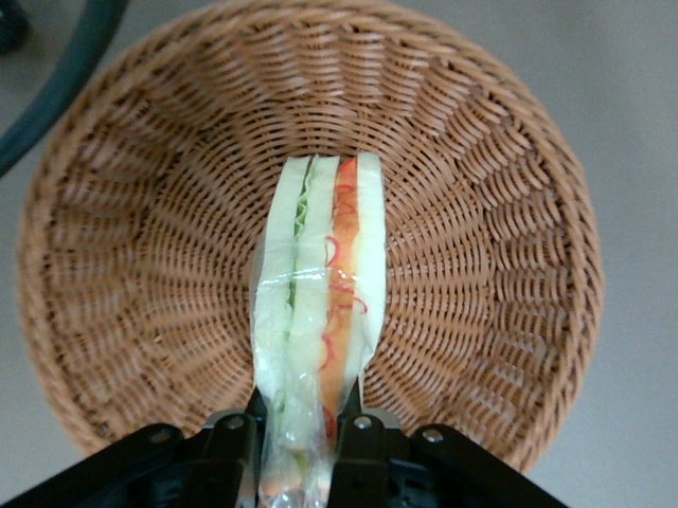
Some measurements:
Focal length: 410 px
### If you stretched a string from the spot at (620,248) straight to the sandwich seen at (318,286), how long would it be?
roughly 21.9 cm

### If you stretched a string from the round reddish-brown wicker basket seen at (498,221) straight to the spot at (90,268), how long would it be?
roughly 23.0 cm

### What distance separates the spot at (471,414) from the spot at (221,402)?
roughly 15.3 cm

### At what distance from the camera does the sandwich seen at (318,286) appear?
roughly 14.9 cm

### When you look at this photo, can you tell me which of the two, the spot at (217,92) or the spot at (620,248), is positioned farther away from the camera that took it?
the spot at (620,248)

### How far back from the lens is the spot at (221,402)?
roughly 25.7 cm

